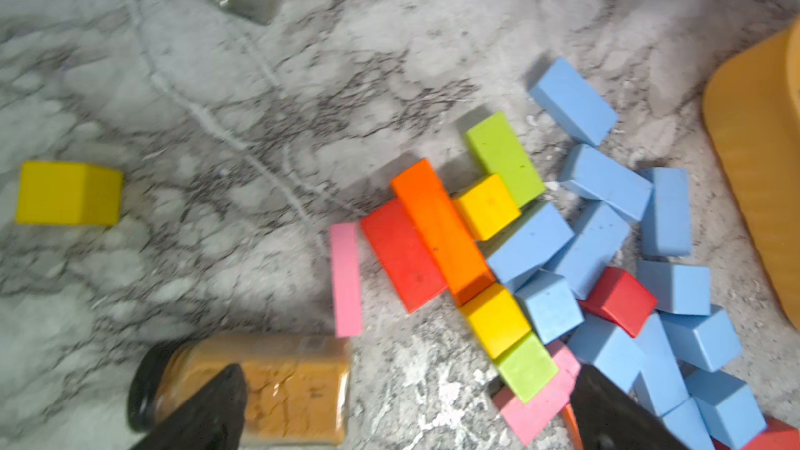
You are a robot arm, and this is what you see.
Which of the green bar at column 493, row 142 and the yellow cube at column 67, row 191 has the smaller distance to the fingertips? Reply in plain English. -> The green bar is nearest.
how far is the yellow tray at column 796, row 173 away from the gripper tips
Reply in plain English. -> approx 11 inches
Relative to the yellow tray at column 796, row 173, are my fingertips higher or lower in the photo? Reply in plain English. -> In the photo, the fingertips appear lower than the yellow tray at column 796, row 173.
